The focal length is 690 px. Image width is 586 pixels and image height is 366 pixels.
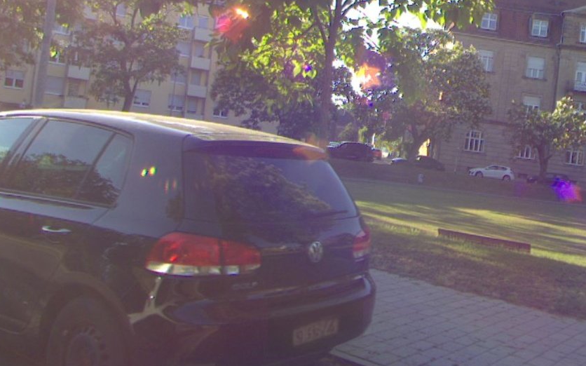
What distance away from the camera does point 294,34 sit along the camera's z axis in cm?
1297

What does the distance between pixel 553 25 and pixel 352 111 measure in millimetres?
31633

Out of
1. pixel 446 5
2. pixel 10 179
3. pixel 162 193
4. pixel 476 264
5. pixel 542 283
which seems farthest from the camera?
pixel 446 5

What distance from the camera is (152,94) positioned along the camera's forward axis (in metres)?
73.3

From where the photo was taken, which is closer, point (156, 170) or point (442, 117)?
point (156, 170)

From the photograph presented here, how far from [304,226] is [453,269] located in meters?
4.45

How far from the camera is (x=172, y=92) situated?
73.8 meters

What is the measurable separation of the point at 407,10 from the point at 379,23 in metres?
0.63

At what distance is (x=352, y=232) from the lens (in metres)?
3.97

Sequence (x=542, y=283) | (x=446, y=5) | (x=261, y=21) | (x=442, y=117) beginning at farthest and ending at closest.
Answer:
(x=442, y=117), (x=446, y=5), (x=261, y=21), (x=542, y=283)

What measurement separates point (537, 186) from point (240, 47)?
4608 cm

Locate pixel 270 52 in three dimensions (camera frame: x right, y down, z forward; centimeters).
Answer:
(-36, -225, 1265)

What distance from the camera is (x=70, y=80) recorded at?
7073cm

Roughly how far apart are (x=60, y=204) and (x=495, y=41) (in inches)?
2727

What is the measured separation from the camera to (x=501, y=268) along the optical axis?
26.0 feet

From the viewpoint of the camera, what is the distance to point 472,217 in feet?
91.0

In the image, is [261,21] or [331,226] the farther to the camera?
[261,21]

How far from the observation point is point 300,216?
366 cm

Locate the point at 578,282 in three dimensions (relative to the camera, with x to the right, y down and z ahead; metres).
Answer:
(3.20, 1.10, 7.40)

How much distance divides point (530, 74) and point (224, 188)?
76.0 m

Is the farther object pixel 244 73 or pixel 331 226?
pixel 244 73

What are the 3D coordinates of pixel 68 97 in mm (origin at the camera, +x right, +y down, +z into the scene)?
(-20247, -7733, 69362)

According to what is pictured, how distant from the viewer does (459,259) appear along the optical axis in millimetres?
8379
